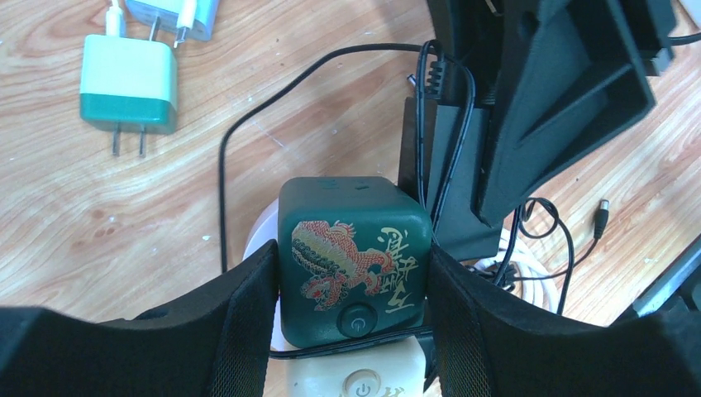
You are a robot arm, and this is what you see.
The scene depth at the spot at pixel column 589, row 103 is 146 mm.
The real-world distance between the spot at pixel column 437, row 333 and the spot at pixel column 589, row 103 is approximately 114 mm.
Looking at the spot at pixel column 437, row 333 and the spot at pixel column 97, row 50, the one further back is the spot at pixel column 97, row 50.
The spot at pixel column 584, row 112 is at a depth of 148 mm.
As for the spot at pixel column 285, row 54 and the spot at pixel column 511, row 83, the farther away is the spot at pixel column 285, row 54.
